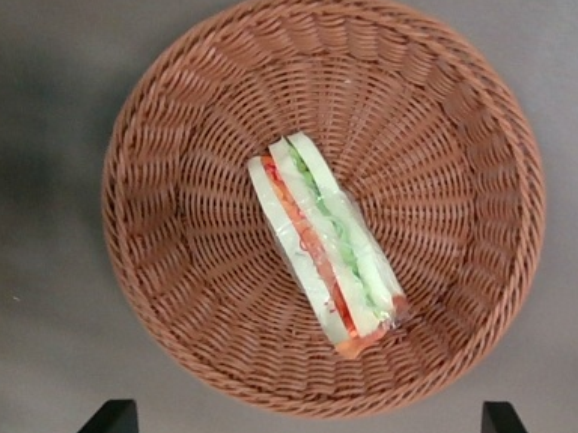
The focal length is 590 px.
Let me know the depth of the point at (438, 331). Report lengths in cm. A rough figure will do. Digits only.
42
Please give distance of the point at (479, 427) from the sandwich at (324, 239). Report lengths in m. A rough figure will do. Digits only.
0.24
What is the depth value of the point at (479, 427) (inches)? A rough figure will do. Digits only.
18
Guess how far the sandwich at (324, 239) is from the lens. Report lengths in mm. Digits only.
352
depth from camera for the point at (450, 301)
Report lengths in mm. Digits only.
423
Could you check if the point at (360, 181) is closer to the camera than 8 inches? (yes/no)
No.
